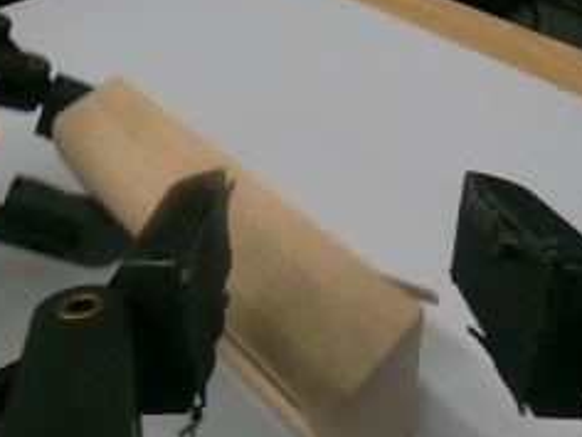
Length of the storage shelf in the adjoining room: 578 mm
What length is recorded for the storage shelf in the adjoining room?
The recorded length of the storage shelf is 578 mm.
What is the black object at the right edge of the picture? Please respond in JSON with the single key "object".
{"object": "gripper jaw"}
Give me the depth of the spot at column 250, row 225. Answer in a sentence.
Seen from the camera, the spot at column 250, row 225 lies at a depth of 14.0 cm.
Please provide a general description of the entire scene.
A long, light wooden object with rounded edges lies diagonally across a white surface. The black jaws of the camera's own gripper appear on the left and right, and other black mechanical parts are visible at the upper left. A strip of light wood runs along the upper right.
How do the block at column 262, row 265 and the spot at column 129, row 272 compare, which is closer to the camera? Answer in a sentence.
Out of the block at column 262, row 265 and the spot at column 129, row 272, closest to the camera is the spot at column 129, row 272.
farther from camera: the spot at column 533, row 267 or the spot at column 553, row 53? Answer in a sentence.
Ranking the spot at column 533, row 267 and the spot at column 553, row 53 by depth, the farther comes out as the spot at column 553, row 53.
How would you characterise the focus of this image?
Soft and somewhat blurry.
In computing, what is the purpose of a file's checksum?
A checksum is used to verify that a file's data has not been altered or corrupted.
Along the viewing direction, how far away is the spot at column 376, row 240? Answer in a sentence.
From the lens, the spot at column 376, row 240 is about 28.2 cm away.
